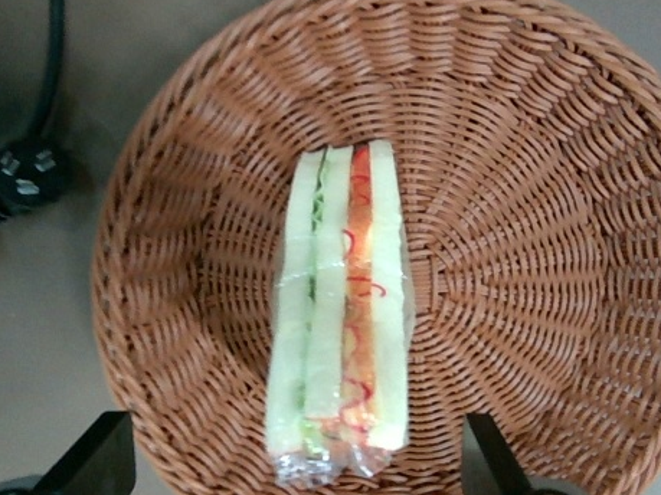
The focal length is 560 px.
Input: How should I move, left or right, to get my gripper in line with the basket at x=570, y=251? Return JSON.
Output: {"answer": "right"}
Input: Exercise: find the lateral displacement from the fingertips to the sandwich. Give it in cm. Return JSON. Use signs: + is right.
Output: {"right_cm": 1.1}
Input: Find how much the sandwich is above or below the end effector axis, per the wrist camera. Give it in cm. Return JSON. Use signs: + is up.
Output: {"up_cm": 1.8}
